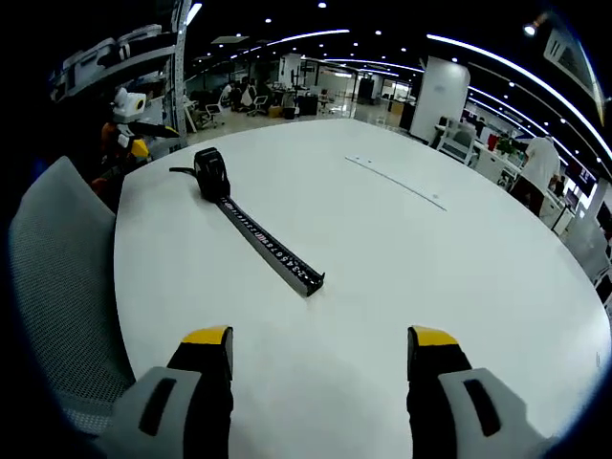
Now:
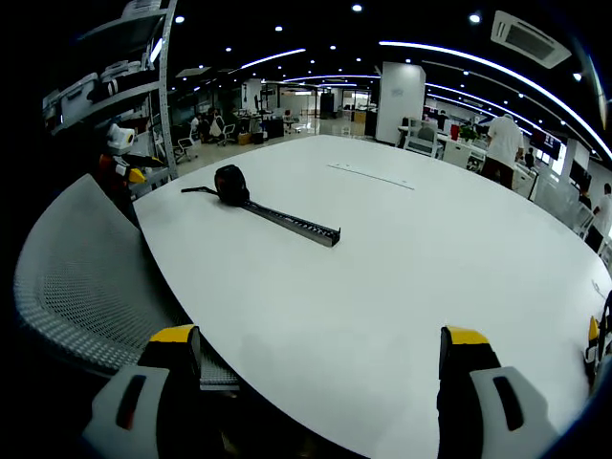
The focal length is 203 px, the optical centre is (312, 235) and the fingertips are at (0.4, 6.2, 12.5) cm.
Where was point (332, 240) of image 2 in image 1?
[308, 288]
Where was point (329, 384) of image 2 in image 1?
out of view
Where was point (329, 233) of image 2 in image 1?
[307, 276]
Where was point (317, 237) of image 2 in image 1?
[291, 277]
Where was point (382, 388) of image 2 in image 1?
out of view
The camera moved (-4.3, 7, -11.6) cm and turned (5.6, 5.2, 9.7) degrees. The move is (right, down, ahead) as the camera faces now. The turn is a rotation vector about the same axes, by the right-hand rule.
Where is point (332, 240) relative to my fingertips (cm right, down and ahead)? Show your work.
Match in image 1: (308, 288)
Lens distortion: small
With the camera's turn undone = (308, 288) rotated by (-5.6, -5.2, -9.7) degrees = (300, 311)
Parallax in y = 311 - 240 = 71 px
Pixels from centre = 311 - 235 = 76 px
Depth = (focal length · move down - pixels from centre · move ahead) / parallax = (203 · 7 - 76 · (-11.6)) / 71 = (1421 - (-881.6)) / 71 = 2302.6 / 71 = 32.4 cm
Right of the camera = (x - centre x) · depth / focal length = (332 - 312) · 32.4 / 203 = 3.2 cm
Down from the camera = (y - centre y) · depth / focal length = (240 - 235) · 32.4 / 203 = 0.8 cm
Offset = (right, down, depth) - fingertips = (3.2, 0.8, 32.4) - (0.4, 6.2, 12.5) = (2.8, -5.4, 19.9) cm
If I closed now, would that point be between the fingertips? no
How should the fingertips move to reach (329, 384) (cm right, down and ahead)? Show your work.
Match in image 1: out of view, so can't triangulate
Depth ≈ 15.9 cm
Right of the camera ≈ 1.6 cm
Down from the camera ≈ 14.6 cm
Offset = (right, down, depth) - fingertips = (1.6, 14.6, 15.9) - (0.4, 6.2, 12.5) = (1.2, 8.4, 3.4) cm
If I closed now, would that point be between the fingertips? no
